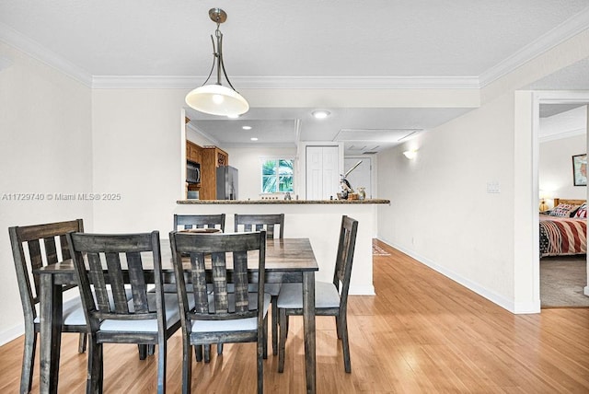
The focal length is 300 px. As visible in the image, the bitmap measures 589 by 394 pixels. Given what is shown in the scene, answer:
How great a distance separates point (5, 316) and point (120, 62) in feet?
7.85

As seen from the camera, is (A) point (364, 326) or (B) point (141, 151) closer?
(A) point (364, 326)

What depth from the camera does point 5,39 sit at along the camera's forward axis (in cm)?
232

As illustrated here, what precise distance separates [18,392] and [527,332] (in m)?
3.57

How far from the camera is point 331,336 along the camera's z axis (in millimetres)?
2369

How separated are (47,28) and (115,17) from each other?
628 millimetres

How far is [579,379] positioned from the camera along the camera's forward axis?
1.81m

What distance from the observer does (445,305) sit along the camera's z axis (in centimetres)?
302

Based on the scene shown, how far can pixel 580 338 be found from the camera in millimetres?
2318

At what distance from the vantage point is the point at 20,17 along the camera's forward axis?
2.18m

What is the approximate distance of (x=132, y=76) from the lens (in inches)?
127

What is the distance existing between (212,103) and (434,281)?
11.2 ft

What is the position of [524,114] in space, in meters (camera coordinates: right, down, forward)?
(2.20, -0.79, 2.85)

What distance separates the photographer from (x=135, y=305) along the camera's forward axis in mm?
1483

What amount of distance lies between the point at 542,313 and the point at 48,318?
3.88m

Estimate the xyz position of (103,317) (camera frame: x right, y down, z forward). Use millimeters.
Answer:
(-959, 603, 1494)

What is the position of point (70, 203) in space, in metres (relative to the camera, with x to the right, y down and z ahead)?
(-2.24, 0.07, 2.97)

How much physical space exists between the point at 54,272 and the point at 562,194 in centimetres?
836

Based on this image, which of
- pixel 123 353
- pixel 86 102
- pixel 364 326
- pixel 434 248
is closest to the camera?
pixel 123 353

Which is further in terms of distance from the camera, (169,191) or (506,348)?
(169,191)

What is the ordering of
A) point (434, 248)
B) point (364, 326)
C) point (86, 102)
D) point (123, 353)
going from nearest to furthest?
point (123, 353)
point (364, 326)
point (86, 102)
point (434, 248)

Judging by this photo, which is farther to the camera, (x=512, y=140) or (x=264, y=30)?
(x=512, y=140)

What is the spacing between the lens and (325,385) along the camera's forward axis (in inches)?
69.8
